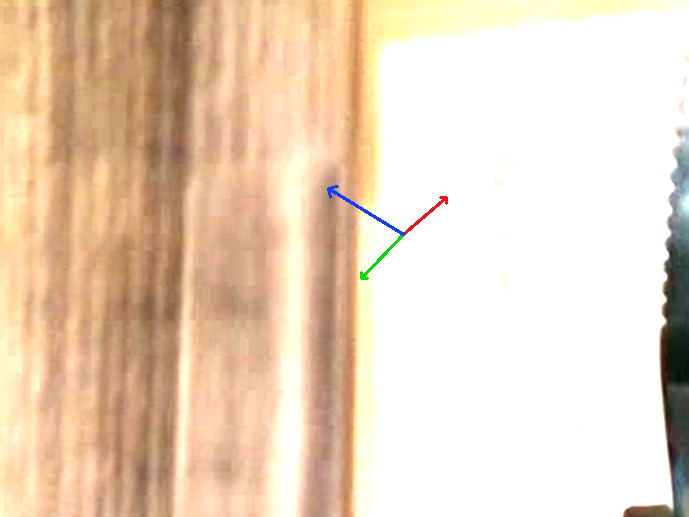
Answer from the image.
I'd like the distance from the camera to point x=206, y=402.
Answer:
387 mm or so.
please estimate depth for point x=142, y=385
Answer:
About 395 mm from the camera.
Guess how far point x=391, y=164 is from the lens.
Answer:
The camera is 507 mm from point x=391, y=164.
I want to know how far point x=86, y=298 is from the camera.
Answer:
Looks like 409 mm.
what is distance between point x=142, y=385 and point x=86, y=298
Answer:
34 mm
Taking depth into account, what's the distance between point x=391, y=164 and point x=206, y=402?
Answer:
154 mm
